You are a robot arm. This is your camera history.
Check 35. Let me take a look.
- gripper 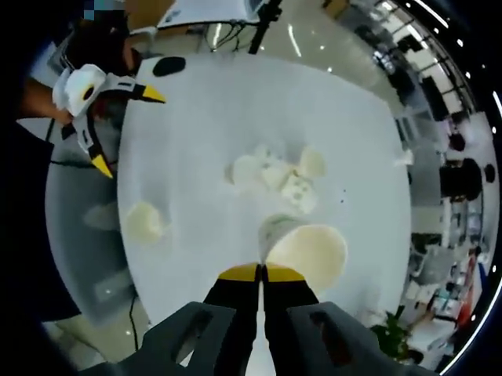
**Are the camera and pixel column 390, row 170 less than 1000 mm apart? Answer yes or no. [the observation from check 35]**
yes

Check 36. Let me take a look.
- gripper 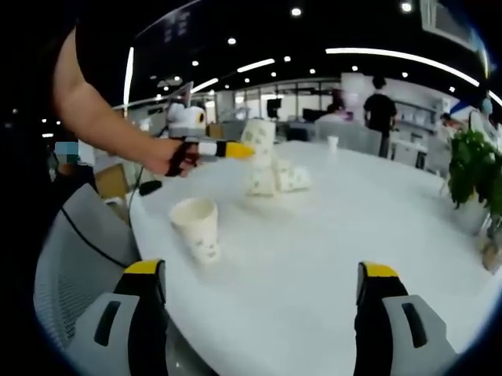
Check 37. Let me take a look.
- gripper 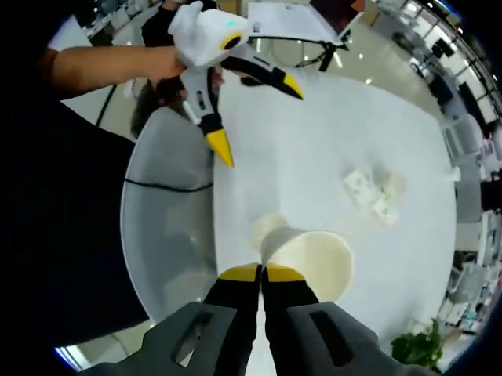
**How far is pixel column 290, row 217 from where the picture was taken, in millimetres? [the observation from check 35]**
396 mm

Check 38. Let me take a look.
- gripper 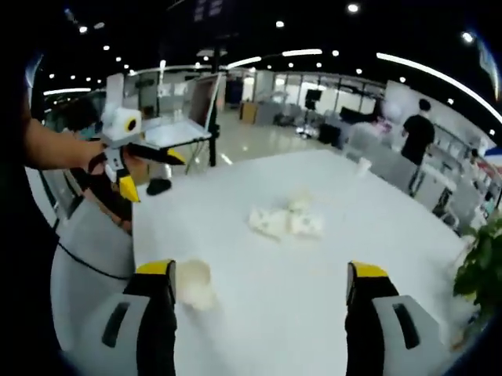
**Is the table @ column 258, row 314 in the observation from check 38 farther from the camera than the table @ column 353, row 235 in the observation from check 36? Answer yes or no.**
no

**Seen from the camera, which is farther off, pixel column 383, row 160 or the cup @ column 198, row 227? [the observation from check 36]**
pixel column 383, row 160

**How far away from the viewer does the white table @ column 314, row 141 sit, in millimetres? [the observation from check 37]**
391 mm

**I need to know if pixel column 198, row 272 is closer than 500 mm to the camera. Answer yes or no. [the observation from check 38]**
yes

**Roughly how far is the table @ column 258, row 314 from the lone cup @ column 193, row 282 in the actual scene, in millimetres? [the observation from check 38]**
135 mm

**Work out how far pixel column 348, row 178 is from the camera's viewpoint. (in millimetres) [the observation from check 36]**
545 mm

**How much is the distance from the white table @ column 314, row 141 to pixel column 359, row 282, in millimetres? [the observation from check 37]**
401 mm

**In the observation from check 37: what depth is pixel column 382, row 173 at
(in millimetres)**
391 mm

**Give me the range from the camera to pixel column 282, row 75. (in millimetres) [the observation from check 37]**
200 mm

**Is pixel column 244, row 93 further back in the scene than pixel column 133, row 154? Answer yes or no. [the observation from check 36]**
yes

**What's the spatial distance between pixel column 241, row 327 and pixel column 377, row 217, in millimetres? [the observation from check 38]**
573 mm

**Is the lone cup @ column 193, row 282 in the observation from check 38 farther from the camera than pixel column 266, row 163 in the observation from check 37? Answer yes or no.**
no

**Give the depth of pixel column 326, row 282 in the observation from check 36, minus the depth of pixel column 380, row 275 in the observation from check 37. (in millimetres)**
-143 mm

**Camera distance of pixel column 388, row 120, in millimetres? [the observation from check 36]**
1648 mm

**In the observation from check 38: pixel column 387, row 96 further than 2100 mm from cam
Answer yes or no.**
yes

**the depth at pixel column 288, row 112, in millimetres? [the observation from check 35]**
427 mm

